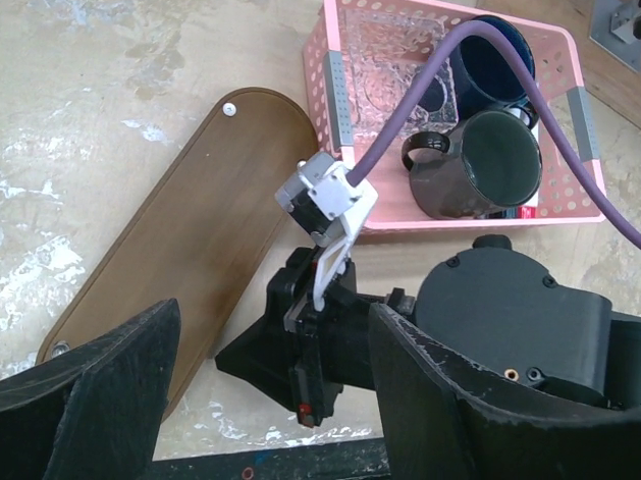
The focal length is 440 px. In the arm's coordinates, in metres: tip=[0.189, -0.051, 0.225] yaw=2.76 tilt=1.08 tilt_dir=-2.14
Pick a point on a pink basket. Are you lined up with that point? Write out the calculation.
Pink basket: pixel (567, 207)
Going straight down, the gripper lands at: (188, 321)
Error right in the image ≈ 0.384 m
Error up in the image ≈ 0.125 m
Image right, in the arm's axes = (cos(yaw), sin(yaw)) = (cos(2.76), sin(2.76)) = (-0.928, 0.372)
Image up, in the arm's axes = (-sin(yaw), cos(yaw)) = (-0.372, -0.928)
Move = error right × image right + error up × image up = 0.384 × (-0.928, 0.372) + 0.125 × (-0.372, -0.928) = (-0.403, 0.027) m
Target = tip + move = (0.189, -0.051) + (-0.403, 0.027) = (-0.214, -0.024) m
Length of the move = √((-0.403)² + 0.027²) = 0.404 m
Lined up (within 0.02 m)? 0.404 ≥ 0.02, so no
